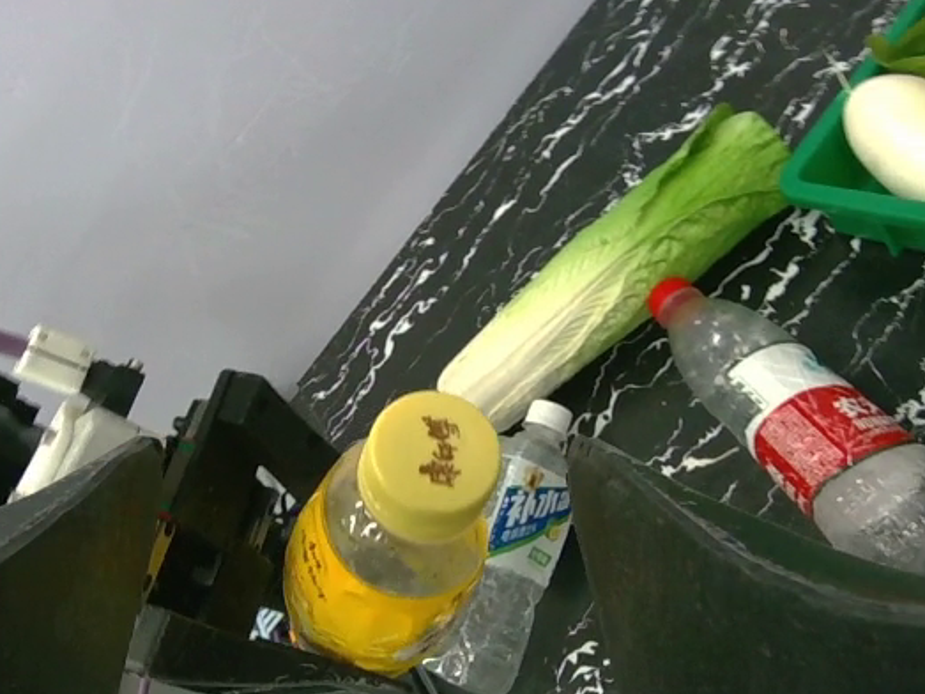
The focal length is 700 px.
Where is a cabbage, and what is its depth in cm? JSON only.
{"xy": [713, 192], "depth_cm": 45.2}
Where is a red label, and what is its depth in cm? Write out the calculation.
Pixel: (826, 429)
Opposite edges: (773, 476), (871, 402)
Size in pixels = √((871 − 773)² + (476 − 402)²) = 123 px
True size ≈ 5.8 cm
Distance from the camera = focal length × true size / size in pixels = 700 × 5.8 / 123 = 33.0 cm
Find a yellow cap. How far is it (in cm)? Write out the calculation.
Pixel: (430, 452)
Opposite edges: (396, 535), (460, 399)
Size in pixels = √((460 − 396)² + (535 − 399)²) = 150 px
True size ≈ 3.3 cm
Distance from the camera = focal length × true size / size in pixels = 700 × 3.3 / 150 = 15.4 cm
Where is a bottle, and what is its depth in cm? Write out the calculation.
Pixel: (851, 466)
Opposite edges: (764, 468), (840, 379)
Size in pixels = √((840 − 764)² + (468 − 379)²) = 117 px
True size ≈ 5.9 cm
Distance from the camera = focal length × true size / size in pixels = 700 × 5.9 / 117 = 35.3 cm
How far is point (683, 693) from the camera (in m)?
0.094
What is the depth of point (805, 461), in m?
0.339
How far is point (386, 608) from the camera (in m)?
0.194
